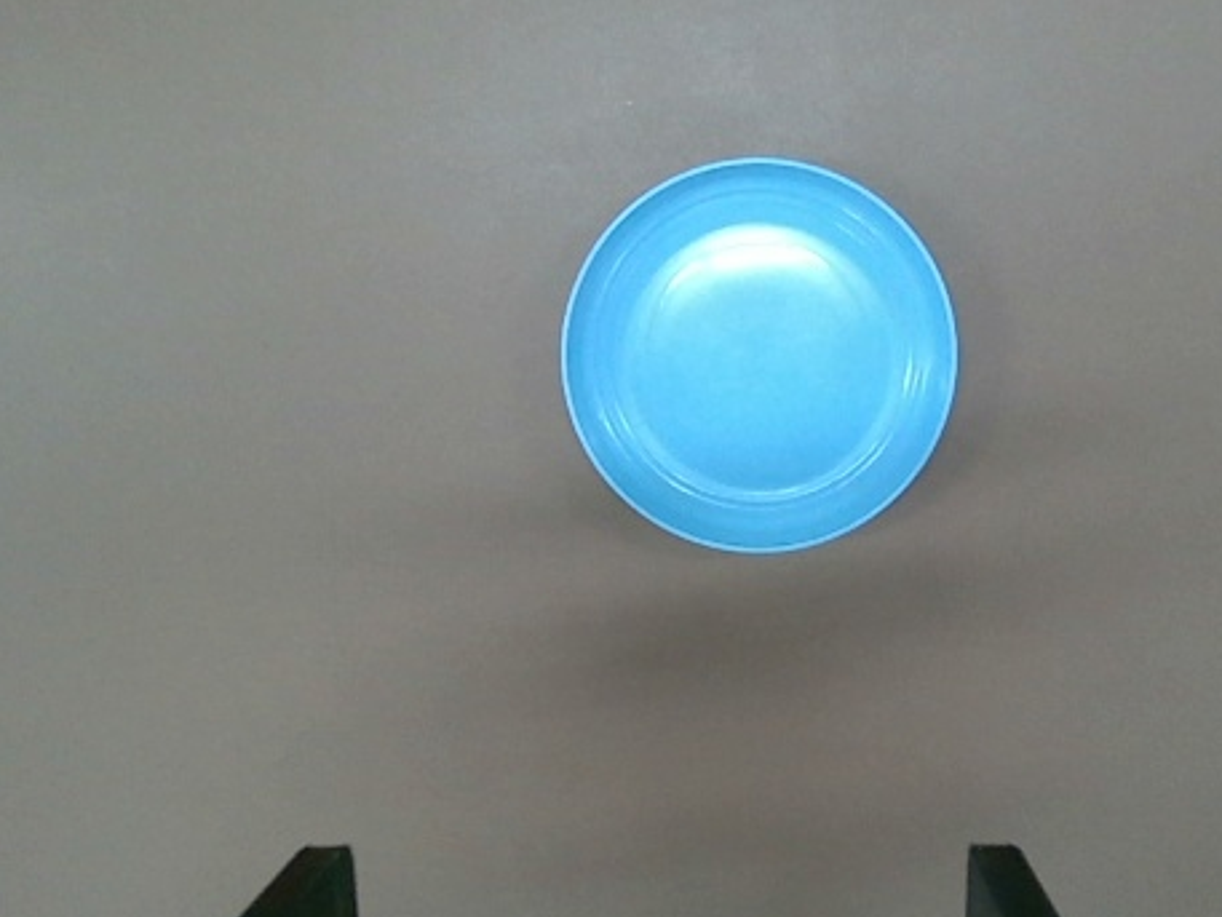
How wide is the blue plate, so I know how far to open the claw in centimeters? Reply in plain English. Width-wise, the blue plate comes in at 20 centimetres.
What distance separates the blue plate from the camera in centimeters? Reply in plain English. The image puts the blue plate at a depth of 53 centimetres.
